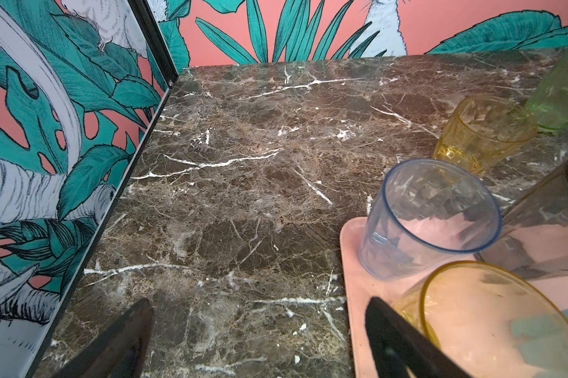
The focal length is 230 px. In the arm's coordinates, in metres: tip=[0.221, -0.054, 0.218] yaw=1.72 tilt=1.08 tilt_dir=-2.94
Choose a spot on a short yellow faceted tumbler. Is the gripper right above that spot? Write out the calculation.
Short yellow faceted tumbler: at (468, 144)
Spot straight below the gripper: (272, 337)
Offset right in the picture ~ 0.273 m
Offset up in the picture ~ 0.194 m
Picture right, in the arm's axes = (cos(yaw), sin(yaw)) = (cos(1.72), sin(1.72)) = (-0.149, 0.989)
Picture up, in the arm's axes = (-sin(yaw), cos(yaw)) = (-0.989, -0.149)
Move = offset right * picture right + offset up * picture up = 0.273 * (-0.149, 0.989) + 0.194 * (-0.989, -0.149) = (-0.233, 0.241) m
New position = tip + move = (0.221, -0.054) + (-0.233, 0.241) = (-0.012, 0.187) m
Length of the move = sqrt((-0.233)**2 + 0.241**2) = 0.335 m
Lined up (within 0.02 m)? 0.335 >= 0.02, so no
